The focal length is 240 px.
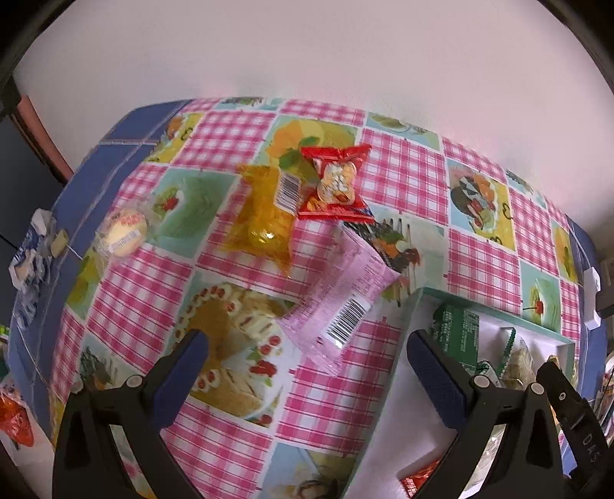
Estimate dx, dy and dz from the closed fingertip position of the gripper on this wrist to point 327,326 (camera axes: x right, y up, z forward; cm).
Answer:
(1.6, -1.0, 3.3)

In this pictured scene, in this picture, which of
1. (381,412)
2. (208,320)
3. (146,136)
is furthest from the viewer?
(146,136)

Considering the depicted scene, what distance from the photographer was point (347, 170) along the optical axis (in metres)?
0.195

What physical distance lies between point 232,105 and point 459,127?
364 mm

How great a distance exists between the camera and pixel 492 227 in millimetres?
233

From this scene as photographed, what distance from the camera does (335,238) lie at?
0.227 m

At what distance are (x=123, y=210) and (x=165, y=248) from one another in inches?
2.69

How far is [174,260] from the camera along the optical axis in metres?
0.219

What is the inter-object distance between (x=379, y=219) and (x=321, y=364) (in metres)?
0.154

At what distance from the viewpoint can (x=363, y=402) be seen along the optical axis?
0.168 meters

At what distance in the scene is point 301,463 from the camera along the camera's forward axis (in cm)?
14.6

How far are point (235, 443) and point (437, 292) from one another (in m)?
0.215

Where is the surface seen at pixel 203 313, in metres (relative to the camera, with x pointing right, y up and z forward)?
(-0.093, -0.046, 0.198)

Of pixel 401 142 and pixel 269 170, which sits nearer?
pixel 269 170

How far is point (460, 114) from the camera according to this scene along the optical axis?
242 millimetres

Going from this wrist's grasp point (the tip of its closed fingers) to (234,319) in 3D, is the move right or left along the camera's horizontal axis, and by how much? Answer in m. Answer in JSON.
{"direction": "left", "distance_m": 0.063}

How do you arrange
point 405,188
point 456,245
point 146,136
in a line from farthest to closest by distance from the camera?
1. point 146,136
2. point 405,188
3. point 456,245

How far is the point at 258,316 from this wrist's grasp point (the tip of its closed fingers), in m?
0.080

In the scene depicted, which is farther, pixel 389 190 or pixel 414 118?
pixel 414 118

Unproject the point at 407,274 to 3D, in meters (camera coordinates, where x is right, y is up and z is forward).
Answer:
(0.098, -0.010, 0.212)

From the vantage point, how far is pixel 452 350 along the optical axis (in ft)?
0.489

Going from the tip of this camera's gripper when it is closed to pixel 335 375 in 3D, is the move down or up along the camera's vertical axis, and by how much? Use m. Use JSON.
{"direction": "down", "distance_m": 0.051}

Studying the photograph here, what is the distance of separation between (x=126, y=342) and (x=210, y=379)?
106mm

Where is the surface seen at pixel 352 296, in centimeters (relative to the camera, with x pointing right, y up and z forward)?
(3.4, -2.4, 17.0)

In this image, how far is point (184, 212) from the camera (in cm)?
24.2

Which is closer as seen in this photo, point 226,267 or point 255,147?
point 226,267

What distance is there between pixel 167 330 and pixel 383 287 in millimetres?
200
